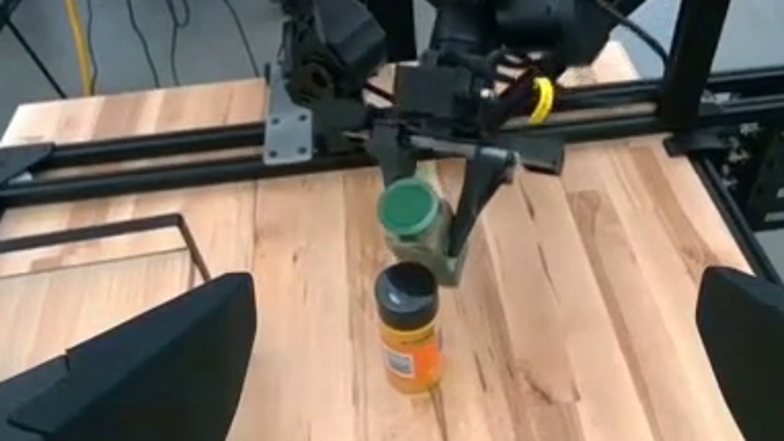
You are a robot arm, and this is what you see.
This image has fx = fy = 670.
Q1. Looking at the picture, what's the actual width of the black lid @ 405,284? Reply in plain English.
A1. Approximately 41 millimeters.

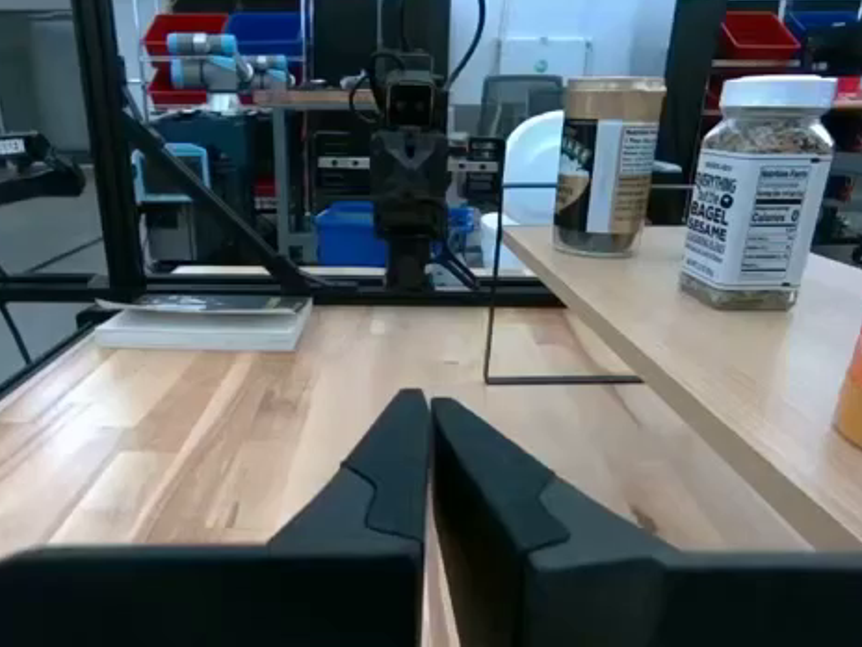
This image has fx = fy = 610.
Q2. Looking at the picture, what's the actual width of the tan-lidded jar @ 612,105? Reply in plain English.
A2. Approximately 55 millimeters.

